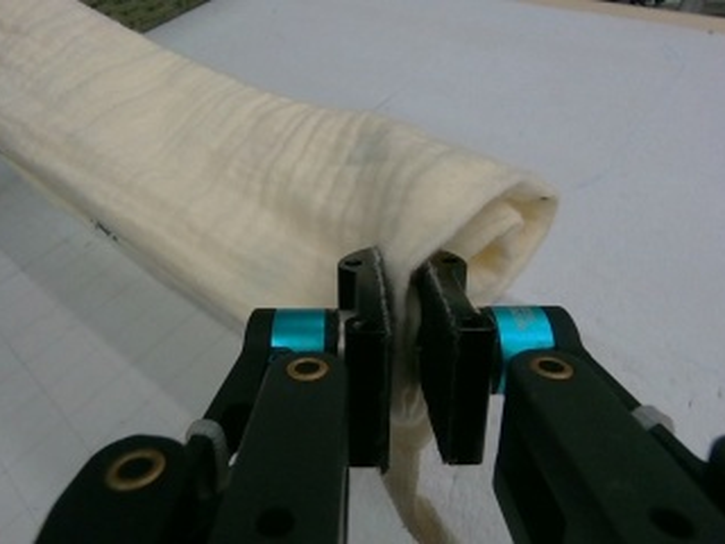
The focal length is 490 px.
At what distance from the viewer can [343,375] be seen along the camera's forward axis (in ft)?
0.21

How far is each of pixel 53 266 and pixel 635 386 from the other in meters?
0.26

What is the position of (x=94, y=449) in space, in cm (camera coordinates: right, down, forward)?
(-9.5, 6.3, 16.9)

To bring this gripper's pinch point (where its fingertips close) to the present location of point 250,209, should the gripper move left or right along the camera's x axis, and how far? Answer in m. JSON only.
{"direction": "left", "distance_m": 0.035}

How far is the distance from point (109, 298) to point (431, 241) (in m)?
0.17

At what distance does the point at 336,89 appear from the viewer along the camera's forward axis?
32.1cm

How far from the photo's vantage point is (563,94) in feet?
0.95

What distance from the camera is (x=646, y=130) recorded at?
257mm

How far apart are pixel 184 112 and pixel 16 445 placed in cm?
13.4

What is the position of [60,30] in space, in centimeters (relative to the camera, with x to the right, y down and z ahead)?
(-12.1, -9.7, 19.1)

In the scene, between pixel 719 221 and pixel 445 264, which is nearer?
pixel 445 264

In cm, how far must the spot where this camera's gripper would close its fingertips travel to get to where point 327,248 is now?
2.1

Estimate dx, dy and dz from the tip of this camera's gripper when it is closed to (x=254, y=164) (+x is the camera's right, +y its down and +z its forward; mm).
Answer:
(-35, -36, 24)

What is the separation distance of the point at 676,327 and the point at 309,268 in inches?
5.48

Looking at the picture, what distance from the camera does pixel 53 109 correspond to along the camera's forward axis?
6.71 inches

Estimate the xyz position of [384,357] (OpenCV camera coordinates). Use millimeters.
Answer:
(3, 13, 77)

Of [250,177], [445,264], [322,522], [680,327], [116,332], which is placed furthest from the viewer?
[116,332]

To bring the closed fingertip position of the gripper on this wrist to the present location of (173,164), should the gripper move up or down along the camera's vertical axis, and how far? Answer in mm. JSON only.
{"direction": "up", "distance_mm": 38}

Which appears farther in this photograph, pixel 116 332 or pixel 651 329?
pixel 116 332

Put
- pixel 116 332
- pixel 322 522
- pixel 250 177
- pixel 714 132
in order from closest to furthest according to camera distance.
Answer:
pixel 322 522, pixel 250 177, pixel 116 332, pixel 714 132

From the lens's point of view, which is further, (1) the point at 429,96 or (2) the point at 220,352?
(1) the point at 429,96

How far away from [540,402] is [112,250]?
0.762 feet

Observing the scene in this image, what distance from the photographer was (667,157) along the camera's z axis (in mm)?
241

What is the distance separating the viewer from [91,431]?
6.86 inches

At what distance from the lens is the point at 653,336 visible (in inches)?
6.98

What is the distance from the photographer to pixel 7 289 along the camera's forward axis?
0.23 meters

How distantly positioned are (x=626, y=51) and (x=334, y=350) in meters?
0.33
